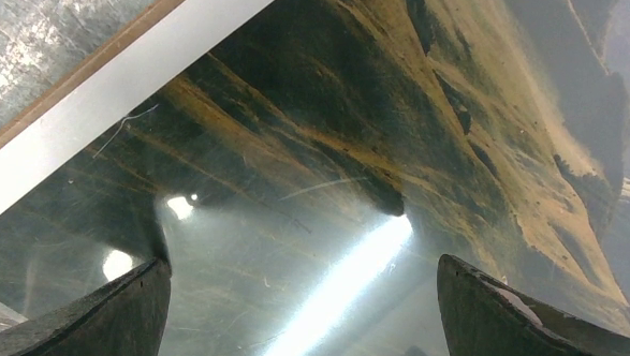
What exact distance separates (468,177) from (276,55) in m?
0.078

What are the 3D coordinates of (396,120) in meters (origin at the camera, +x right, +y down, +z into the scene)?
(0.025, -0.017, 0.145)

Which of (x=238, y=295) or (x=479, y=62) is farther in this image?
(x=238, y=295)

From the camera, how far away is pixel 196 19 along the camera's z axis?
122 millimetres

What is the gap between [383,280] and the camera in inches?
6.85

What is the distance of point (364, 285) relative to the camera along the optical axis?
6.82 inches

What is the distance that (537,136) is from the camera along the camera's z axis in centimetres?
15.9

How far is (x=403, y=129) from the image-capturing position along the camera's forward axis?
147 mm

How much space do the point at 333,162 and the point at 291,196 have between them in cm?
1.7

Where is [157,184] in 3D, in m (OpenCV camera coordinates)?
(-0.048, 0.002, 0.139)

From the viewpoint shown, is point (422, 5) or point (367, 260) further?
point (367, 260)

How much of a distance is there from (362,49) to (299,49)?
18 millimetres

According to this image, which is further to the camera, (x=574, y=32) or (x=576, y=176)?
(x=576, y=176)

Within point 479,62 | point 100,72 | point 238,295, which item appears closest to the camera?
point 100,72

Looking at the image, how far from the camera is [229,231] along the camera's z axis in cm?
15.1

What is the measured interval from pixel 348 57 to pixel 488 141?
2.25 inches

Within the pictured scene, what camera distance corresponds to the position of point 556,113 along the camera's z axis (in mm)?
156

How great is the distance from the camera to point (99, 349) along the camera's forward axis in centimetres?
9.5

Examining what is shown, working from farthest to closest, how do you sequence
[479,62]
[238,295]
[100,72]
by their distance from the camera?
1. [238,295]
2. [479,62]
3. [100,72]

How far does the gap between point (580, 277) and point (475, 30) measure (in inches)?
4.80

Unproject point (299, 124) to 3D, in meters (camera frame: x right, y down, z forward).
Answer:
(-0.005, -0.016, 0.140)

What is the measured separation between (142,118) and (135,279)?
44mm

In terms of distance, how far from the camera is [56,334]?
0.275 feet
